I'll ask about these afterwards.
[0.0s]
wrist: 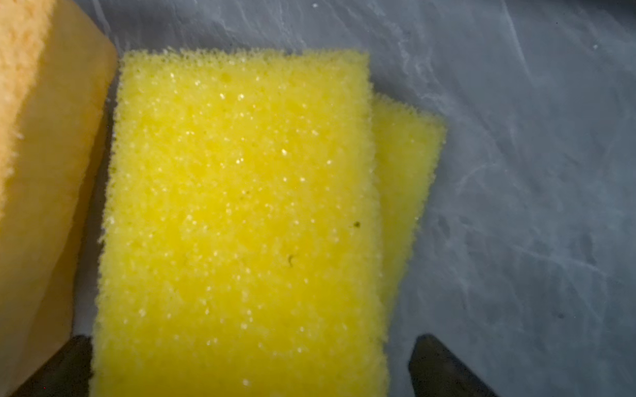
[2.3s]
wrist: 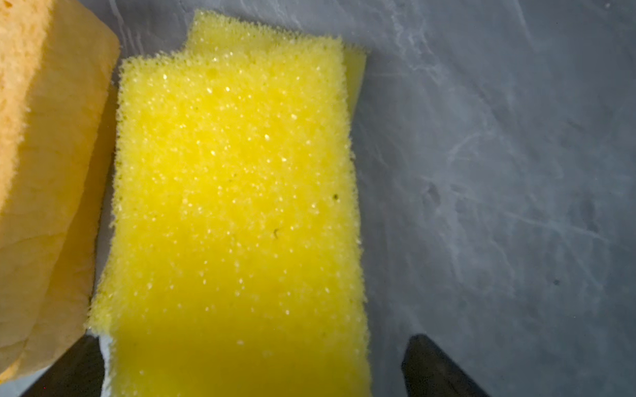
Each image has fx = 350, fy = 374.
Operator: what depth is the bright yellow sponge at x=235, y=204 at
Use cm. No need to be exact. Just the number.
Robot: 9
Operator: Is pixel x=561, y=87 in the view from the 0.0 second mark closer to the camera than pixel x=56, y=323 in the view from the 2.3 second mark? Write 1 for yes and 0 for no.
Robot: 0
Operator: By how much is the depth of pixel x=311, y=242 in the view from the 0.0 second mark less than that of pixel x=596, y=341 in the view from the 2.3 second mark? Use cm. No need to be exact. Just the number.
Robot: 5
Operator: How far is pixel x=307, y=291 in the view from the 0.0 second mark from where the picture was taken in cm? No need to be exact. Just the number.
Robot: 8
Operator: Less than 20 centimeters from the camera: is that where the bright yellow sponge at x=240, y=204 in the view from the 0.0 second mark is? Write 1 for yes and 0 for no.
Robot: 1
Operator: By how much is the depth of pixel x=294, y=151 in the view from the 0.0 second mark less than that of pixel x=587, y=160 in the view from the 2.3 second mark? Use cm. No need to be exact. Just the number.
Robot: 6
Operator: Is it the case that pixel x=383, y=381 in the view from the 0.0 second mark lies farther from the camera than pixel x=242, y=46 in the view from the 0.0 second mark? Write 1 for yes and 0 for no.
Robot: 0
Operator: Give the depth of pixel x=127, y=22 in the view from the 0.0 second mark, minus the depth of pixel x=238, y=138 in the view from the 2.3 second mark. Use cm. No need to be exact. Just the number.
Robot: 4
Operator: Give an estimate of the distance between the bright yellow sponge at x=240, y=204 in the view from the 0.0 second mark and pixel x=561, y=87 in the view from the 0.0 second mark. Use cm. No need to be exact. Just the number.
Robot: 14
